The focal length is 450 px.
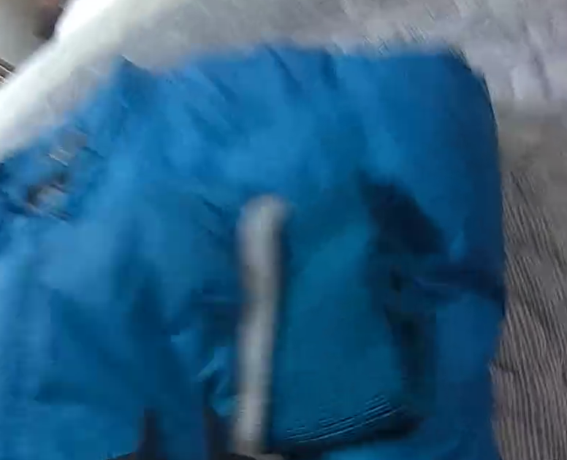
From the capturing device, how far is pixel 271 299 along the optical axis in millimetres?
111

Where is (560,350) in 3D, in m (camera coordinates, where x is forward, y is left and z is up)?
(0.110, -0.083, -0.030)

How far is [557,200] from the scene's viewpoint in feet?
0.427

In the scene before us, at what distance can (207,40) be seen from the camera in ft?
0.837

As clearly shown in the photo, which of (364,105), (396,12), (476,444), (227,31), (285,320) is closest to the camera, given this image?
(476,444)

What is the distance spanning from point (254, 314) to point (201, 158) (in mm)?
84

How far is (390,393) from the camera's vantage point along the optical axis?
3.44 inches

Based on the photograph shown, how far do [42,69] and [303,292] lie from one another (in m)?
0.450

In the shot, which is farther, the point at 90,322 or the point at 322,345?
the point at 90,322

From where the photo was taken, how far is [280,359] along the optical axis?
10.3 cm

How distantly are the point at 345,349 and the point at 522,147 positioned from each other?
4.05 inches

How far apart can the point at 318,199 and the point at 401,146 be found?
27 mm

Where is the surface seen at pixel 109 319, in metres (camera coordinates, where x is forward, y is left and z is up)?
(0.134, 0.055, -0.028)

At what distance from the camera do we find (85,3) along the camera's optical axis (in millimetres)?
1706

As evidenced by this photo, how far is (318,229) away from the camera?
11.6cm

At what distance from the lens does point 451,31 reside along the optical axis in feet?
0.582

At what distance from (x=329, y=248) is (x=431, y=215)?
28mm

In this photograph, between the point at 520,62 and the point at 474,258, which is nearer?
the point at 474,258

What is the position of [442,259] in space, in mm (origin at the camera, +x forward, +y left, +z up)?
(104, -39, -6)

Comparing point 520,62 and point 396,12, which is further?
point 396,12

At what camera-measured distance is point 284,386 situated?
0.325 feet

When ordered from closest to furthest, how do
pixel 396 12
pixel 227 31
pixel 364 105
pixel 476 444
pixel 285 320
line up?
pixel 476 444 < pixel 285 320 < pixel 364 105 < pixel 396 12 < pixel 227 31
